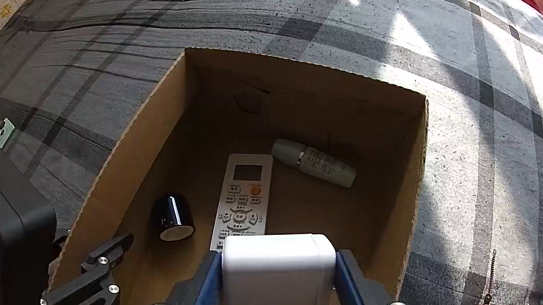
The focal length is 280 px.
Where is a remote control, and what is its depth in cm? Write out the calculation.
Location: (245, 204)
Edges: (219, 199), (267, 205)
Apparent size = sqrt((267 - 219)^2 + (205 - 199)^2) = 48 px
Physical size ≈ 4.6 cm
Depth = focal length * physical size / apparent size = 280 * 4.6 / 48 = 26.8 cm
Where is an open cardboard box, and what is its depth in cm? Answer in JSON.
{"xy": [413, 188], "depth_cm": 16.3}
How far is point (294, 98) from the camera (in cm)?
23.5
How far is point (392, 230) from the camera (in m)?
0.190
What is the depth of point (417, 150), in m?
0.179
